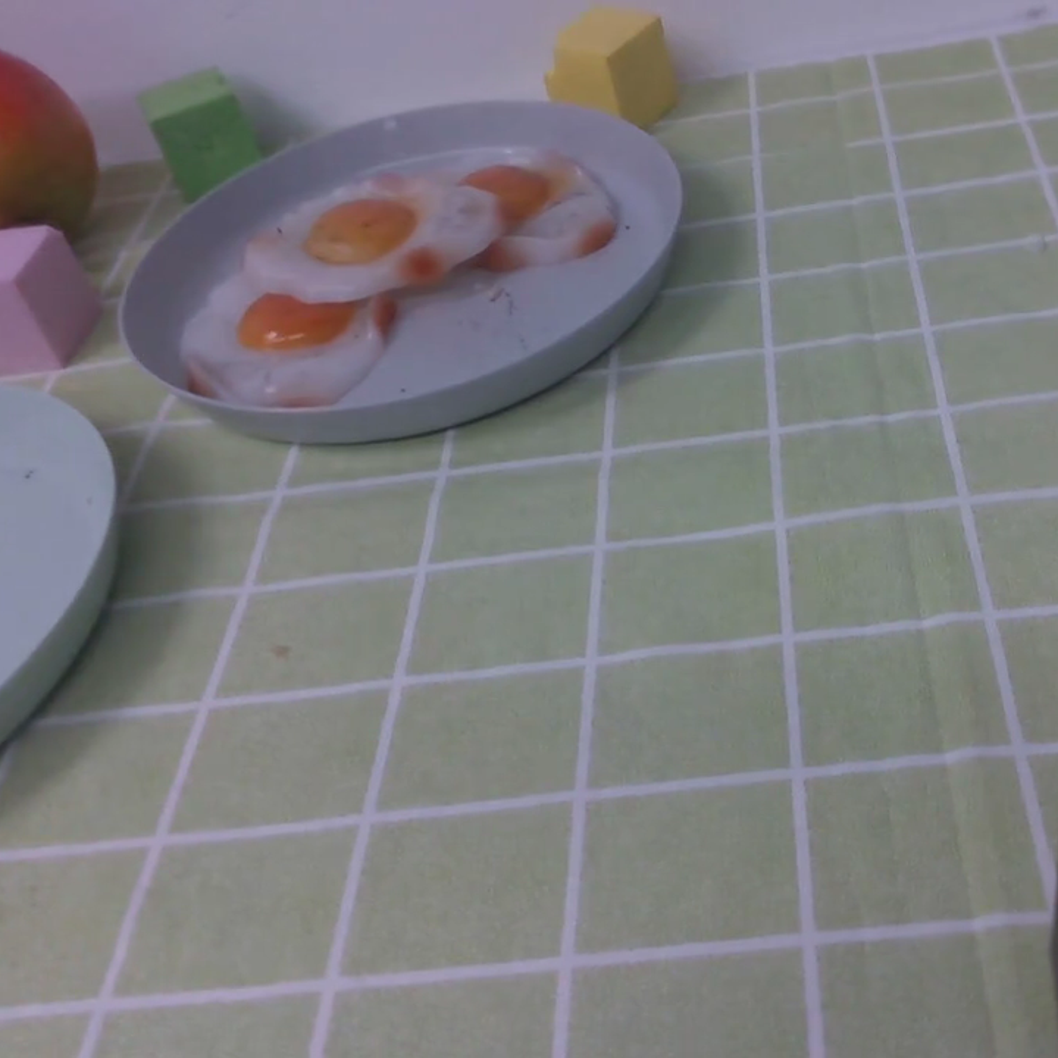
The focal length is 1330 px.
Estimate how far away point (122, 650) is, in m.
0.35
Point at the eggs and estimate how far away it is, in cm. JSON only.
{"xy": [360, 234], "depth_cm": 45.1}
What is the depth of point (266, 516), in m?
0.38
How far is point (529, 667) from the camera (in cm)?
32.5
